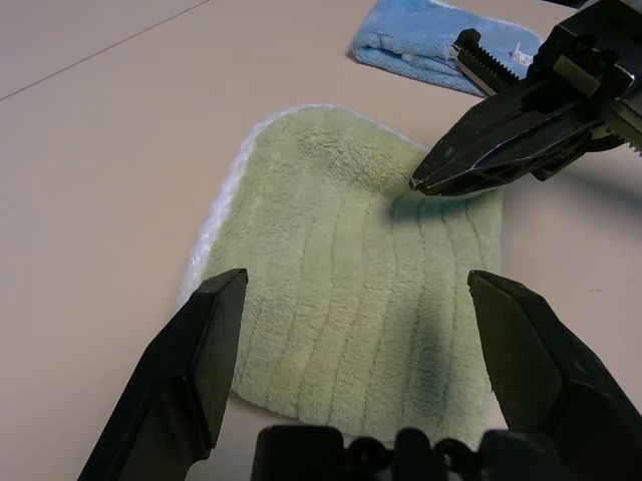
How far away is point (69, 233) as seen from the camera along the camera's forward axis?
0.711ft

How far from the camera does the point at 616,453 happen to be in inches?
2.59

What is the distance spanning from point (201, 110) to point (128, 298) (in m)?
0.17

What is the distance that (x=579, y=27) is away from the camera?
0.14m

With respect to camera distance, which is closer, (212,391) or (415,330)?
(212,391)

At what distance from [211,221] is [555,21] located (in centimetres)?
54.2

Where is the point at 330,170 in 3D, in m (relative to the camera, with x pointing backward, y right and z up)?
(-0.178, 0.003, 0.033)

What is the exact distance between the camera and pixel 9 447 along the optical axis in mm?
150

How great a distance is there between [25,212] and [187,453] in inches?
8.22

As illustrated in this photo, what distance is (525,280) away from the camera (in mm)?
226

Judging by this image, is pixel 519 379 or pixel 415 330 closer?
pixel 519 379

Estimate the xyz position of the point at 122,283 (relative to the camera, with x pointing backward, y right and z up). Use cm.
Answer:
(-20.0, -10.2, -2.0)

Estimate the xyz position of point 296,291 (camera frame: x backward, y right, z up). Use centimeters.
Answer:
(-16.6, -1.1, -2.0)

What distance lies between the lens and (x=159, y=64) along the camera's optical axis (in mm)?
340

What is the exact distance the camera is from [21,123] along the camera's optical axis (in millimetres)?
273

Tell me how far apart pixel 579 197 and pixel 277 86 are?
0.25 meters

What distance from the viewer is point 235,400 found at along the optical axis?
0.549ft

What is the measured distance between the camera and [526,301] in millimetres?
95

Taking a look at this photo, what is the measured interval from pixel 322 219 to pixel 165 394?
0.12 metres

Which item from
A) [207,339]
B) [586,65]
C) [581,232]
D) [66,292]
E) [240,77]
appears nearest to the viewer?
[207,339]

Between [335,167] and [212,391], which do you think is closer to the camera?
[212,391]

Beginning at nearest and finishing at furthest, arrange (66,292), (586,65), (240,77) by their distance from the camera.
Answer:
(586,65) < (66,292) < (240,77)

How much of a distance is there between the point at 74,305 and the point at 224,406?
134 mm
